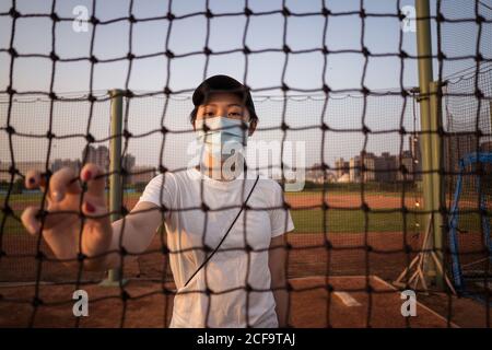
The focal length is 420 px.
(1) How wide is the white t-shirt from the gripper's point of view? Report lengths in centimetres. Number only.
Solution: 43
(2) How far into the scene is the black baseball cap, counting from the camera? Report lengths in centimetres. Number only.
Solution: 118
